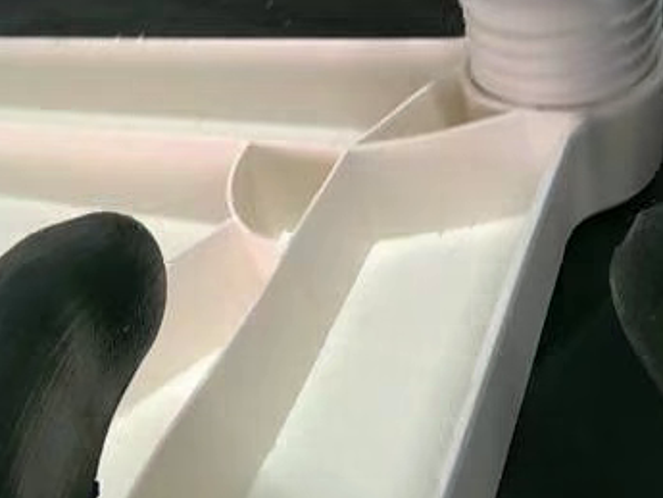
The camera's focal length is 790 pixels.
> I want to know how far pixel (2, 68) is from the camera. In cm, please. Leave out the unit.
27.8
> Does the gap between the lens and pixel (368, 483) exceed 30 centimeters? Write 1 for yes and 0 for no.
0
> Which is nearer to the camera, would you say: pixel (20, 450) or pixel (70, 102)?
pixel (20, 450)
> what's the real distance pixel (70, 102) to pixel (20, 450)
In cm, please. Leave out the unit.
23.0
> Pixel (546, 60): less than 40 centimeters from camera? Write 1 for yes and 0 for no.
1
